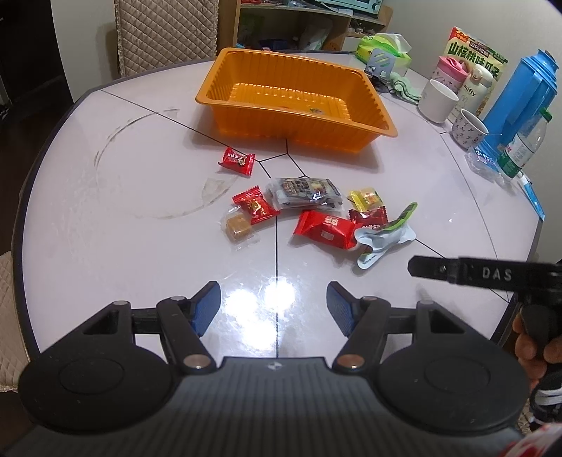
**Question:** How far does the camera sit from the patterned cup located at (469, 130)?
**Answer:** The estimated depth of the patterned cup located at (469, 130) from the camera is 0.443 m.

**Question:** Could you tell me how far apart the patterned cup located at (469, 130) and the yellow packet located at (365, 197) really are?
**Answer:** The 3D distance between the patterned cup located at (469, 130) and the yellow packet located at (365, 197) comes to 0.385 m.

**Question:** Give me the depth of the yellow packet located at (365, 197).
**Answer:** The picture puts the yellow packet located at (365, 197) at a depth of 0.322 m.

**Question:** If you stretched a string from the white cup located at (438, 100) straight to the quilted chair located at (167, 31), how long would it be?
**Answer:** The distance of the white cup located at (438, 100) from the quilted chair located at (167, 31) is about 1.009 m.

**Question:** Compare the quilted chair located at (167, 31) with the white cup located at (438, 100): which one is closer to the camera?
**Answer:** Comparing how far the quilted chair located at (167, 31) and the white cup located at (438, 100) are from the camera, the nearer is the white cup.

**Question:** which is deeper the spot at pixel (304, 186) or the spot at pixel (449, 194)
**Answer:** Comparing the spot at pixel (449, 194) and the spot at pixel (304, 186), the more distant object is the spot at pixel (449, 194).

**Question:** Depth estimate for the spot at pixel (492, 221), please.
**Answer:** The spot at pixel (492, 221) appears at a camera distance of 0.374 m.

